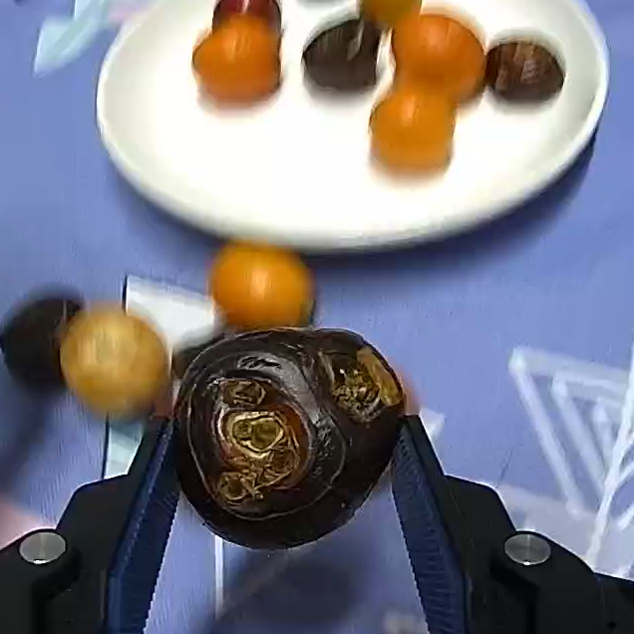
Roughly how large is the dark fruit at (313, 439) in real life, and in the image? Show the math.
Real size: about 4.1 cm
Edges: (174, 439), (397, 439)
Apparent size = 397 - 174 = 223 px
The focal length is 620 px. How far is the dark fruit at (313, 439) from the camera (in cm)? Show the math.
Distance from the camera = focal length * real size / apparent size = 620 * 4.1 / 223 = 11.4 cm
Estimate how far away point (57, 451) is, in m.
0.227
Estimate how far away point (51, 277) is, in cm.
27.8
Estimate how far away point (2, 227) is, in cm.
30.5
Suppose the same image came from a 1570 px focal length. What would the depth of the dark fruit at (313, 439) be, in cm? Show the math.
Distance from the camera = focal length * real size / apparent size = 1570 * 4.1 / 223 = 28.9 cm
